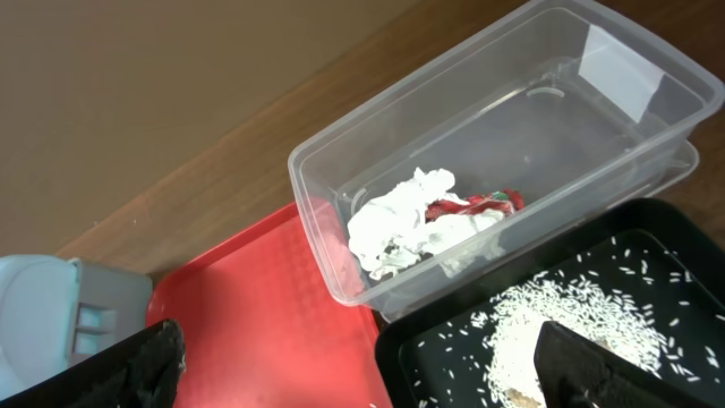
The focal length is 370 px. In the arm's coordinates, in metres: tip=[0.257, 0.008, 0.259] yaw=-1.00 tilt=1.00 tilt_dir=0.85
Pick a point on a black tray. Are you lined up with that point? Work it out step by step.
Black tray: at (650, 227)
Spot straight below the gripper: (481, 388)
Offset right in the image ≈ 0.158 m
Offset up in the image ≈ 0.120 m
Image right, in the arm's axes = (cos(yaw), sin(yaw)) = (cos(-1.00), sin(-1.00)) = (0.540, -0.841)
Image up, in the arm's axes = (-sin(yaw), cos(yaw)) = (0.841, 0.540)
Move = offset right * image right + offset up * image up = 0.158 * (0.540, -0.841) + 0.120 * (0.841, 0.540) = (0.186, -0.068) m
Target = tip + move = (0.257, 0.008) + (0.186, -0.068) = (0.443, -0.060) m
Distance to move = sqrt(0.186^2 + (-0.068)^2) = 0.198 m
Lined up (within 0.02 m)? 0.198 >= 0.02, so no
